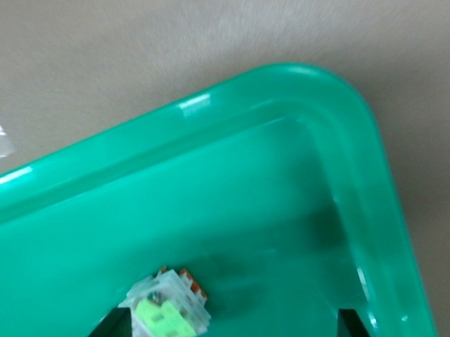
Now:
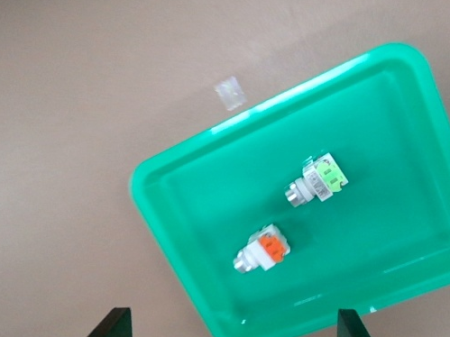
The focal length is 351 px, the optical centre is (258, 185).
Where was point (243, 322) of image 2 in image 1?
out of view
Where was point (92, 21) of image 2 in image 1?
out of view
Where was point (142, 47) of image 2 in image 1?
out of view
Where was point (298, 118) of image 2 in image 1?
[118, 194]
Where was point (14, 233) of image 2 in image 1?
out of view
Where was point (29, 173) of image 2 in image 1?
out of view
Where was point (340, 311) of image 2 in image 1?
on the gripper
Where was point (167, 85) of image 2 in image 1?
out of view
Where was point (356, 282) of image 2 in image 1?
out of view
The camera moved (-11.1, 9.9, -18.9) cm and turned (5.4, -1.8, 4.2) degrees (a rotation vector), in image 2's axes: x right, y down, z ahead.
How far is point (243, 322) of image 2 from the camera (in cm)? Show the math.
Match in image 1: out of view, so can't triangulate
Depth ~ 44.2 cm
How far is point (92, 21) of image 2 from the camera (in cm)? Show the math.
Match in image 1: out of view, so can't triangulate
Depth ~ 36.7 cm
